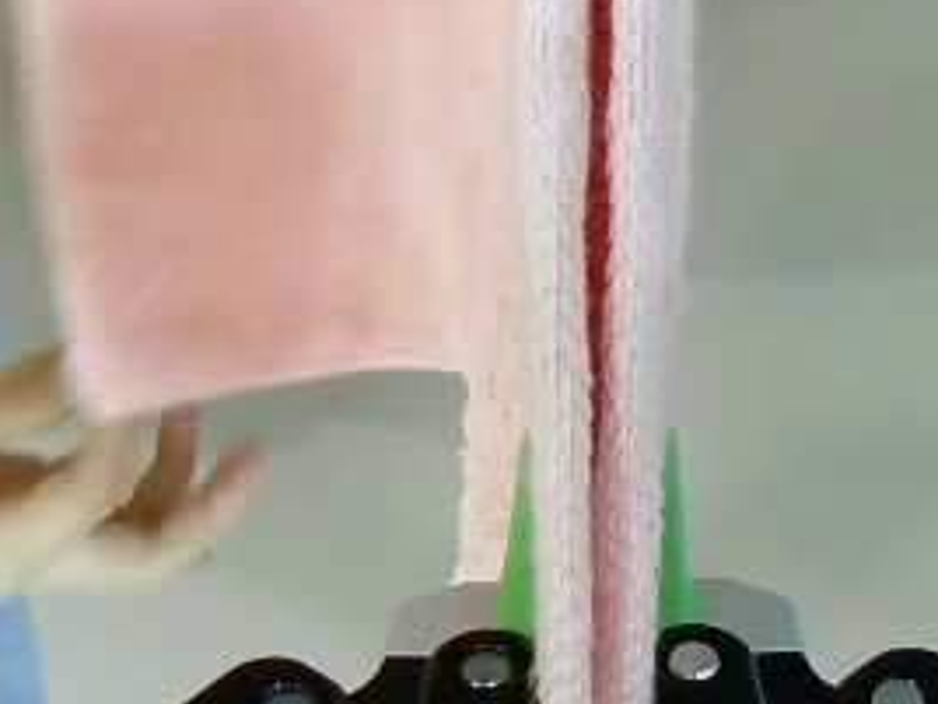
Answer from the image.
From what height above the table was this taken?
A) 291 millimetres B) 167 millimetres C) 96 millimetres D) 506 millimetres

D

